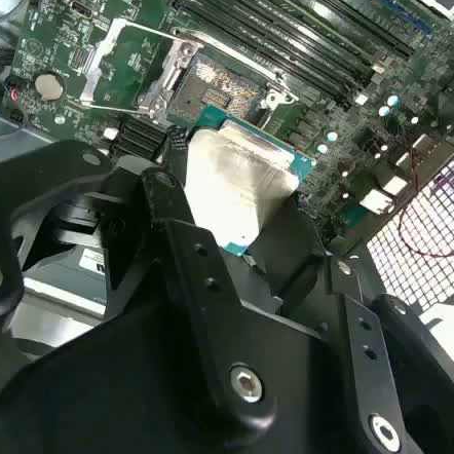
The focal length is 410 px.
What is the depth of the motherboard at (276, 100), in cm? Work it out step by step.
Actual size ≈ 32.9 cm
Opposite edges: (3, 100), (438, 100)
Size in the image = 438 − 3 = 435 px
Depth = focal length × actual size / size in the image = 410 × 32.9 / 435 = 31.0 cm
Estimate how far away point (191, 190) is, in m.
0.14
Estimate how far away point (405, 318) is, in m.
0.11
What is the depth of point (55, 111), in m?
0.32
